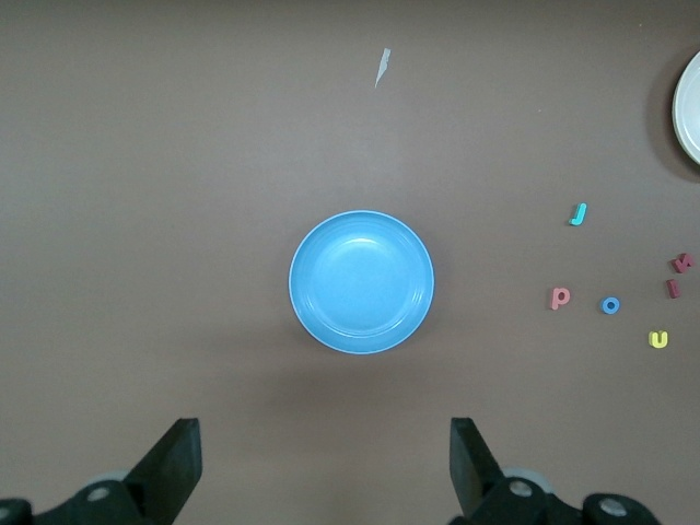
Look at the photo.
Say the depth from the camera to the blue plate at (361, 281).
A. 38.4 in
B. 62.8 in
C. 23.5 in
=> C. 23.5 in
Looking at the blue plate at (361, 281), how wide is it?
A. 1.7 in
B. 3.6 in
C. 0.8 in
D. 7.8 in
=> D. 7.8 in
